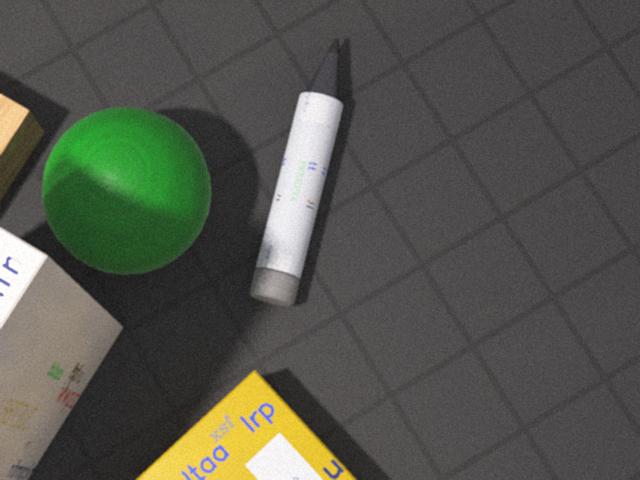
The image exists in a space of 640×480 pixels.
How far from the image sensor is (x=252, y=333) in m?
0.57

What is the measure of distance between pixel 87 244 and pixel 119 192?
2.6 cm

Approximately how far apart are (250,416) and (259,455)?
0.051 feet

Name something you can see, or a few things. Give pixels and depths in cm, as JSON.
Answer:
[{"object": "marker", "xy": [299, 185], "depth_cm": 56.7}]

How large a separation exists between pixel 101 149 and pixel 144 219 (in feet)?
0.10

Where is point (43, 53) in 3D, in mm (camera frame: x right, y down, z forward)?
(-119, -81, 598)

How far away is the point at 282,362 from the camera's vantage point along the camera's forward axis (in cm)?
57.2

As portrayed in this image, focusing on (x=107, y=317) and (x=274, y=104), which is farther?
(x=274, y=104)

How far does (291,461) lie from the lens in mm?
536

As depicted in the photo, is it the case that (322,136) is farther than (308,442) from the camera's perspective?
Yes

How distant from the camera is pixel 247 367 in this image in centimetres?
57.1

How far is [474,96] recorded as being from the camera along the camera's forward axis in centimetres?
59.4

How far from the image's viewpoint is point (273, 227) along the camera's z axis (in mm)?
566

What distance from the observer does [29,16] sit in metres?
0.60

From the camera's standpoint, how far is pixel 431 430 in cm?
56.6

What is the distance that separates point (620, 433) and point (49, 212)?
0.25 m

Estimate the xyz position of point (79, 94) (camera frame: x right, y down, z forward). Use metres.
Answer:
(-0.103, -0.062, 0.594)
